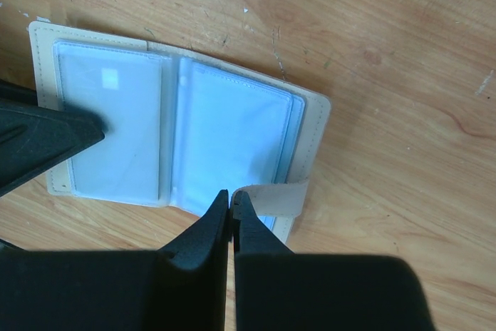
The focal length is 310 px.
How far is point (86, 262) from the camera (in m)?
0.033
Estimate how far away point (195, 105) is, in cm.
16.9
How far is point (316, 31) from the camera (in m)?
0.143
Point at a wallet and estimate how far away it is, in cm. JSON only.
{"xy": [213, 128], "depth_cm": 17.2}
